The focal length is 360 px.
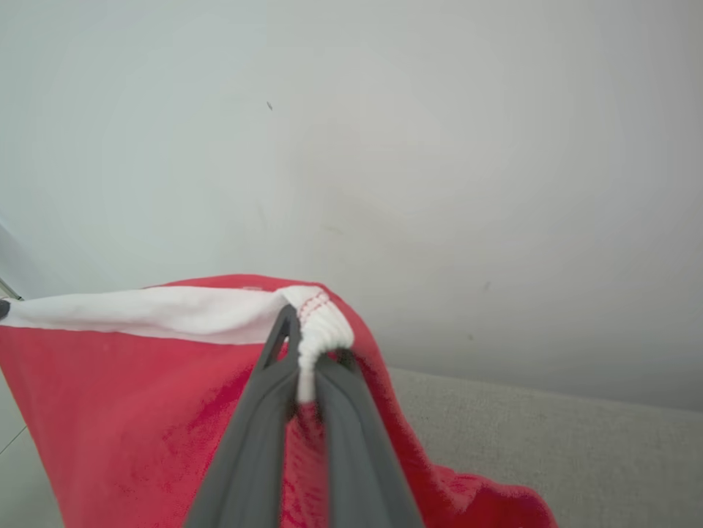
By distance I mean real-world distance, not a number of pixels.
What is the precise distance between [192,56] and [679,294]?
527 millimetres

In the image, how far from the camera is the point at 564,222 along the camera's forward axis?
0.34 meters

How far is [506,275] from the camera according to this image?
402 mm

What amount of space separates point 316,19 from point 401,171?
0.510 feet

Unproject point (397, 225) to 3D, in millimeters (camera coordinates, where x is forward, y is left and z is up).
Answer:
(416, -51, 43)

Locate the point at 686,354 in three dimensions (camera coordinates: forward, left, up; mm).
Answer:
(375, -326, -88)

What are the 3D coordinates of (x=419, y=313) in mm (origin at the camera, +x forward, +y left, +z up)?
(495, -89, -66)

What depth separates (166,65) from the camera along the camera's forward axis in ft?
1.30

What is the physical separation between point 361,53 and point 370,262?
23.9cm

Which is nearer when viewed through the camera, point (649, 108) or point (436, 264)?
point (649, 108)

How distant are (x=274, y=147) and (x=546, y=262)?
12.25 inches

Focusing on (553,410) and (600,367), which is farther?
(600,367)

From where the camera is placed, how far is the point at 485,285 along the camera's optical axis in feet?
1.39

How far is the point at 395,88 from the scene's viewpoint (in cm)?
31.9

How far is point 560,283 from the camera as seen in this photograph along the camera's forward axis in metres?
0.38

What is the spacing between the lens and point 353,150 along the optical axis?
374 mm

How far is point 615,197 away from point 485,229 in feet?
0.34

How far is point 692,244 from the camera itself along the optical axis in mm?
308

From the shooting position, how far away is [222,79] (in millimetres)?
379

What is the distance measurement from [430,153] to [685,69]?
0.577 ft

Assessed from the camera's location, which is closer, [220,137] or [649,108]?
[649,108]
